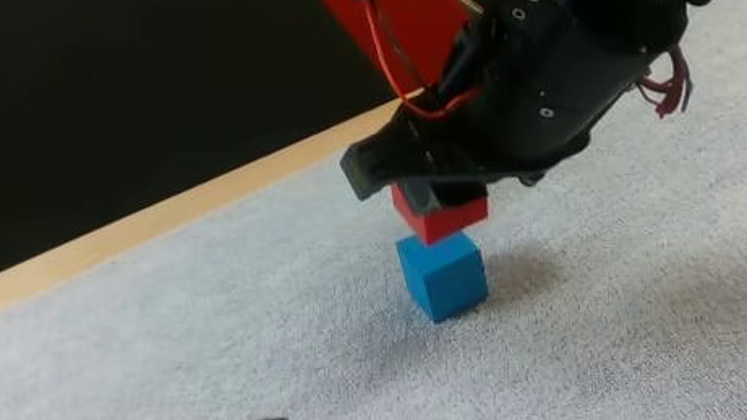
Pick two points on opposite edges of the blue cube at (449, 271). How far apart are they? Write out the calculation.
True size ≈ 5.0 cm
Edges: (407, 284), (481, 263)
Size in the image = √((481 - 407)² + (284 - 263)²) = 77 px
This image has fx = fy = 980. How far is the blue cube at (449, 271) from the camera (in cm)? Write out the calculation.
Depth = focal length · true size / size in the image = 980 · 5.0 / 77 = 63.6 cm
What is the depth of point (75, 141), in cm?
102.8
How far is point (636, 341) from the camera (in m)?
0.578
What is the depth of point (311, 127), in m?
1.163
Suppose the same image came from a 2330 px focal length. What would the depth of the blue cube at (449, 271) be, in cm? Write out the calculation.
Depth = focal length · true size / size in the image = 2330 · 5.0 / 77 = 151.3 cm
